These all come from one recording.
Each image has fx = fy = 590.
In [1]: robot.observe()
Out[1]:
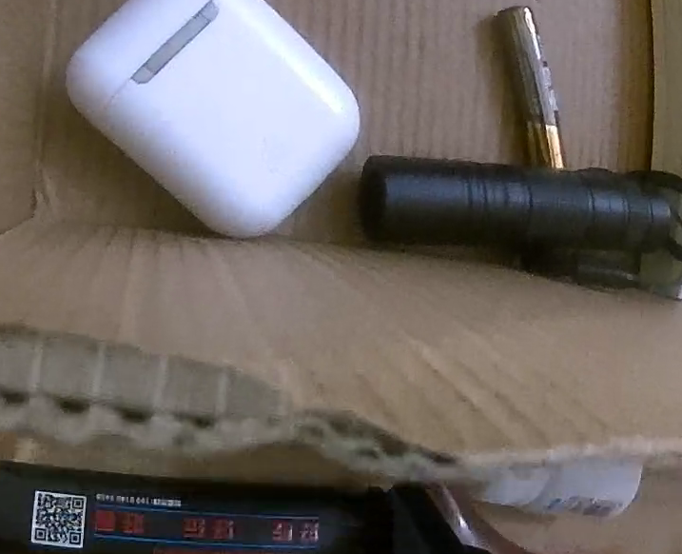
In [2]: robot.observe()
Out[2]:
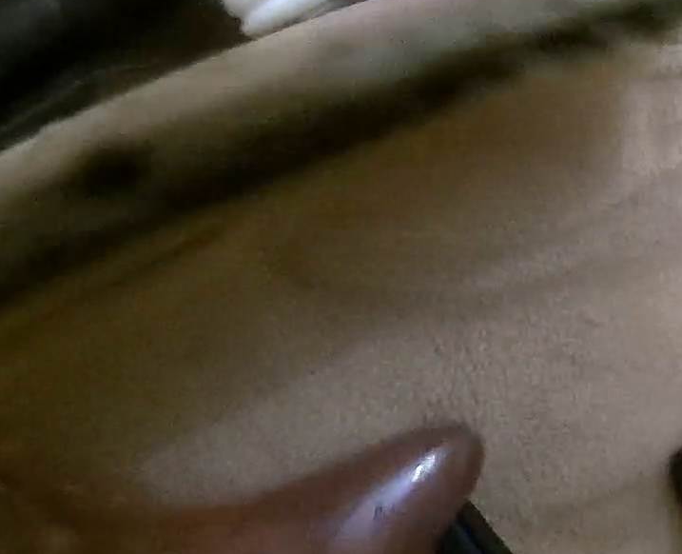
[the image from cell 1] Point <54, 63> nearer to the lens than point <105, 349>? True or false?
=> false
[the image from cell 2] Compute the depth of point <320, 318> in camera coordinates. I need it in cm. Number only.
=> 10.1
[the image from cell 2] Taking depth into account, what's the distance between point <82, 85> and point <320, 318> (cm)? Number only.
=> 5.5
